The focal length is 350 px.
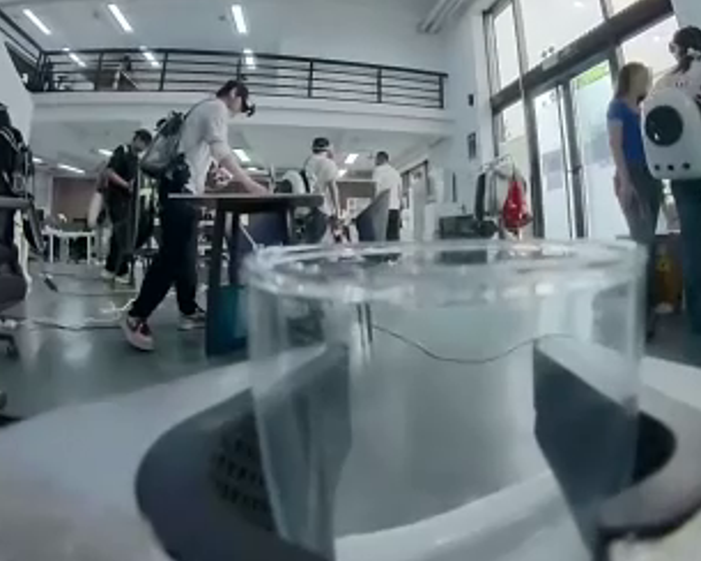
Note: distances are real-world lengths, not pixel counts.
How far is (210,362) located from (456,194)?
16.435ft

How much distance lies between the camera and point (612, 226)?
2.900m

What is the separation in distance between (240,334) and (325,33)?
5.540 m

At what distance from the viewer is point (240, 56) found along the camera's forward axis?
201.12 inches

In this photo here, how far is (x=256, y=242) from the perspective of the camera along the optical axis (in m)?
2.282

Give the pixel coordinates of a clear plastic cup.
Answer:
(449, 403)

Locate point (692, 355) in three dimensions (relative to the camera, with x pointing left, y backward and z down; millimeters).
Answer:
(-1451, -1120, 453)

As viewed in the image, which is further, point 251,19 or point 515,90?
point 251,19

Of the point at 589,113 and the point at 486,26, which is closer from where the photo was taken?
the point at 589,113

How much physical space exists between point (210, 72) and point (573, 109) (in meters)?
5.684

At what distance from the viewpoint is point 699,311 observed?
1.248 metres

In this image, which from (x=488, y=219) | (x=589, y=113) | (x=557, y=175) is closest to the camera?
(x=589, y=113)

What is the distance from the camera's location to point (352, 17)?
5.046 m

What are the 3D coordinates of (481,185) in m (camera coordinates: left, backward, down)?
(-1.761, -4.333, -1.247)

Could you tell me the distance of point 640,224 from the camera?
161.1 centimetres

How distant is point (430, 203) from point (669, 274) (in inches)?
176.41

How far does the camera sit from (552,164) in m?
3.575

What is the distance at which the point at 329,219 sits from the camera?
10.458ft
